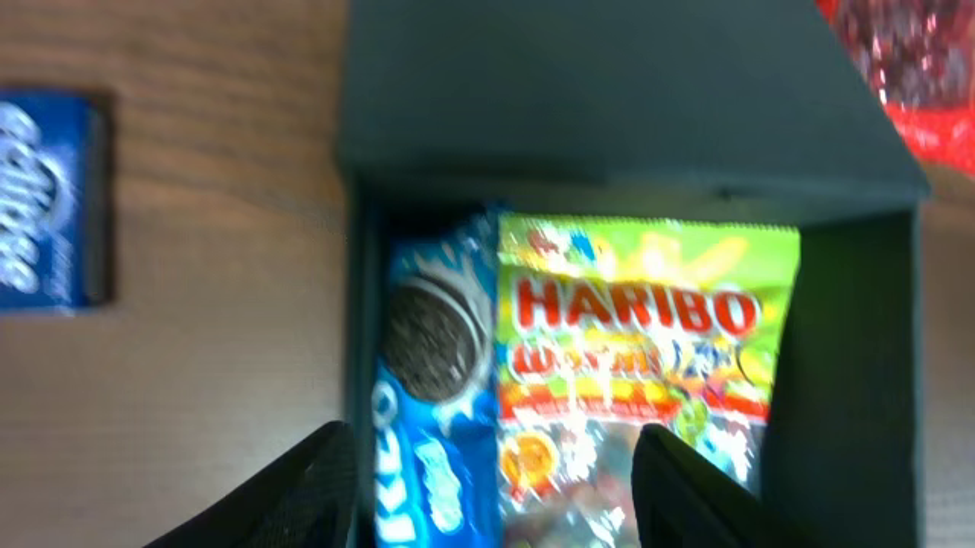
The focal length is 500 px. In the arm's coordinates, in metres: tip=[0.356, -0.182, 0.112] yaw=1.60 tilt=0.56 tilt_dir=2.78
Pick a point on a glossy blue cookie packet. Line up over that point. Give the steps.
Glossy blue cookie packet: at (52, 124)
Spot straight below the gripper: (436, 384)
Gap right in the picture ≈ -0.131 m
Gap up in the picture ≈ 0.089 m
Picture right, in the arm's axes = (cos(yaw), sin(yaw)) = (cos(1.60), sin(1.60)) = (-0.029, 1.000)
Picture up, in the arm's axes = (-sin(yaw), cos(yaw)) = (-1.000, -0.029)
Move = gap right * picture right + gap up * picture up = -0.131 * (-0.029, 1.000) + 0.089 * (-1.000, -0.029) = (-0.085, -0.134) m
Goal = tip + move = (0.356, -0.182) + (-0.085, -0.134) = (0.271, -0.316) m
Length of the move = sqrt((-0.085)^2 + (-0.134)^2) = 0.159 m
Already lined up (within 0.02 m)? 0.159 >= 0.02, so no
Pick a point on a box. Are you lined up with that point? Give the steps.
Box: at (648, 108)
Spot straight below the gripper: (436, 384)
Gap right in the picture ≈ 0.062 m
Gap up in the picture ≈ 0.090 m
Picture right, in the arm's axes = (cos(yaw), sin(yaw)) = (cos(1.60), sin(1.60)) = (-0.029, 1.000)
Picture up, in the arm's axes = (-sin(yaw), cos(yaw)) = (-1.000, -0.029)
Move = gap right * picture right + gap up * picture up = 0.062 * (-0.029, 1.000) + 0.090 * (-1.000, -0.029) = (-0.092, 0.059) m
Goal = tip + move = (0.356, -0.182) + (-0.092, 0.059) = (0.264, -0.123) m
Length of the move = sqrt((-0.092)^2 + 0.059^2) = 0.109 m
Lined up (within 0.02 m)? 0.109 >= 0.02, so no
